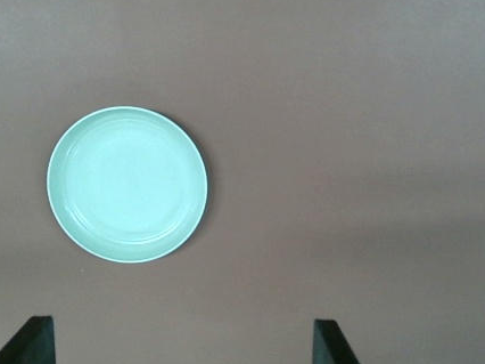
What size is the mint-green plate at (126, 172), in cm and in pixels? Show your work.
True size ≈ 19.8 cm
Edges: (47, 184), (206, 184)
Size in pixels = 206 - 47 = 159 px
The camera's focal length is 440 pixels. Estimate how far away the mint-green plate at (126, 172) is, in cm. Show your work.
Depth = focal length * true size / size in pixels = 440 * 19.8 / 159 = 54.8 cm
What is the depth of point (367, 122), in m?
0.55
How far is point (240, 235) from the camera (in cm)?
57.9
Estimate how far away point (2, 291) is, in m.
0.60
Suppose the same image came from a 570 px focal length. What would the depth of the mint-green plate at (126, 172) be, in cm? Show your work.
Depth = focal length * true size / size in pixels = 570 * 19.8 / 159 = 71.0 cm
